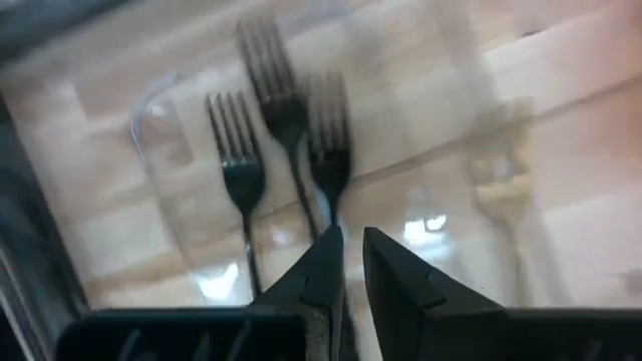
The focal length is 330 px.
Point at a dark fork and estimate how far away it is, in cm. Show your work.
Pixel: (237, 145)
Opposite edges: (230, 197), (264, 188)
Apparent size = sqrt((264 - 230)^2 + (197 - 188)^2) = 35 px
Actual size: about 2.0 cm
Depth = focal length * actual size / apparent size = 330 * 2.0 / 35 = 18.9 cm
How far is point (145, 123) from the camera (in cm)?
18.6
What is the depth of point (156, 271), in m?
0.195
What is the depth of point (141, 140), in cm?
18.8
